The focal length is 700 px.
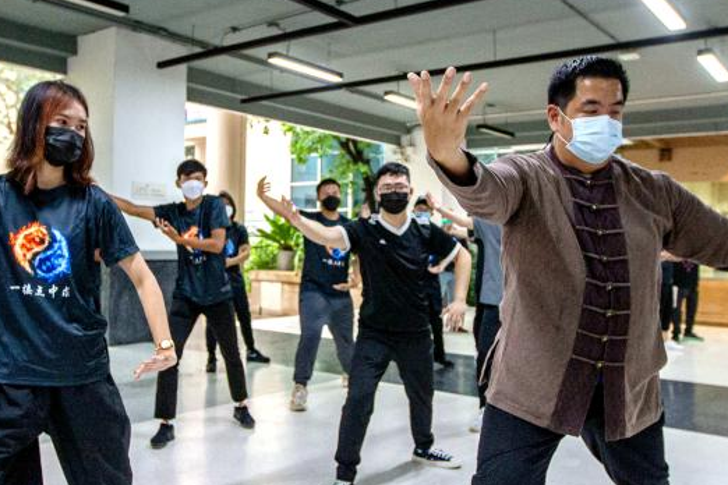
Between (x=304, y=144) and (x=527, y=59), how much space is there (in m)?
7.25

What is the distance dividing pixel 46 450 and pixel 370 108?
11277 millimetres

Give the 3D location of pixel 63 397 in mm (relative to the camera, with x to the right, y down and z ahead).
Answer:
(-895, 462, 1974)

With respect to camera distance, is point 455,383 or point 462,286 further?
point 455,383

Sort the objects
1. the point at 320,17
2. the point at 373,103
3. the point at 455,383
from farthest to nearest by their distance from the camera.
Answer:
the point at 373,103 > the point at 320,17 > the point at 455,383

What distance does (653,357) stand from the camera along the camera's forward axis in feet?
6.79

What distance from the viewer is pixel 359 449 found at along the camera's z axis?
334cm

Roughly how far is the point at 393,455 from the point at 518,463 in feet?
7.51

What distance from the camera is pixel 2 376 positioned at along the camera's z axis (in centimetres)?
186

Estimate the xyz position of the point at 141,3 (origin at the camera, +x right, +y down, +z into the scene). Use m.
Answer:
(-2.61, -2.78, 8.05)

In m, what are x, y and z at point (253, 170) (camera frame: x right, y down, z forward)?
(-4.21, -2.66, 26.02)

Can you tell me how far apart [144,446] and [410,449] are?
5.20ft

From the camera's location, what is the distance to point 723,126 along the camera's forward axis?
545 inches

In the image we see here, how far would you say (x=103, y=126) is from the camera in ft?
28.6

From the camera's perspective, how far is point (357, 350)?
352cm

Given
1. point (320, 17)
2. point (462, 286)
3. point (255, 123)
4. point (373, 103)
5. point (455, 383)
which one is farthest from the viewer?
point (255, 123)

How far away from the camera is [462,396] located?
19.6 ft

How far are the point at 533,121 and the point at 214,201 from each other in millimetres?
11930

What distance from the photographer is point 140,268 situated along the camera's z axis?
2.16 m

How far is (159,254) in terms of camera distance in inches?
361

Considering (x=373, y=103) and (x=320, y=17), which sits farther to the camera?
(x=373, y=103)

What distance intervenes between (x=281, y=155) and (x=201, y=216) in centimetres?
2055

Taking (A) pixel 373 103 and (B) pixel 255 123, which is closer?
(A) pixel 373 103
